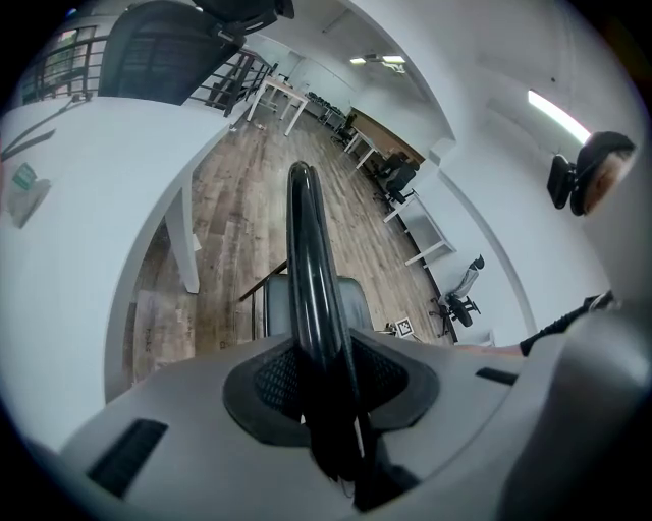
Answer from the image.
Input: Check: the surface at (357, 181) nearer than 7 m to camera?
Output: Yes.
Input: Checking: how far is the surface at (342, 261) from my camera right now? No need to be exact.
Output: 1.5 m.
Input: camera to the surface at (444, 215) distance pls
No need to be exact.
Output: 2.6 m.
